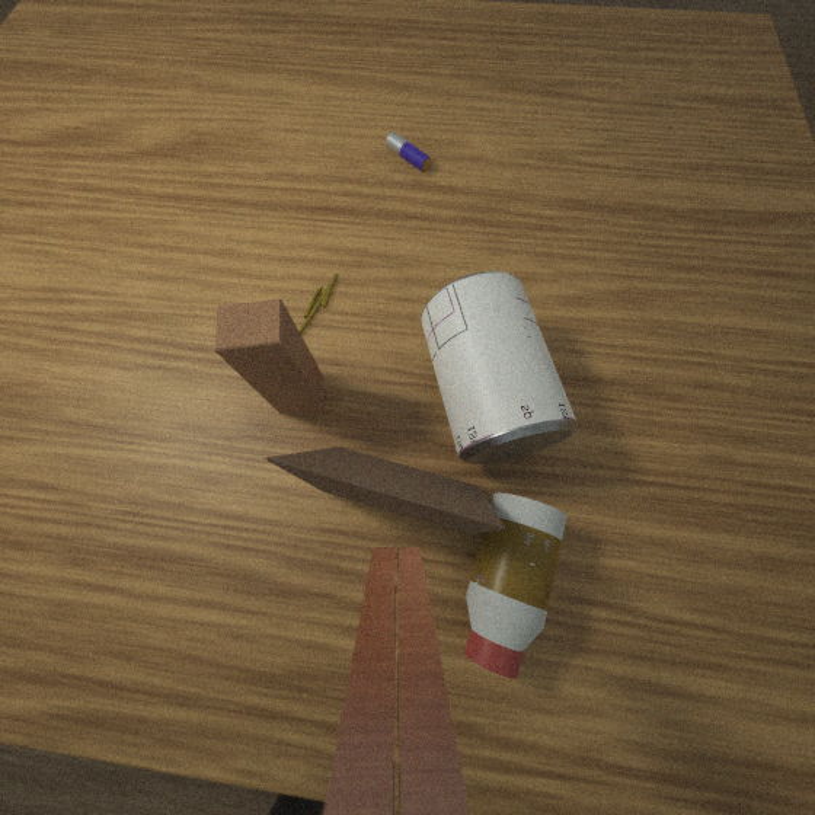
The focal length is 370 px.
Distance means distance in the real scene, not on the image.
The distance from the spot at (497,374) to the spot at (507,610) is 126mm.
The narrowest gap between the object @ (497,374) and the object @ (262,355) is 80mm.
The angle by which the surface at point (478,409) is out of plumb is 49 deg.
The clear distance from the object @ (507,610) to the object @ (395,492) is 6mm.
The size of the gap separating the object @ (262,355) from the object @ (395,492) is 32mm.
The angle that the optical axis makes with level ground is 70 deg.
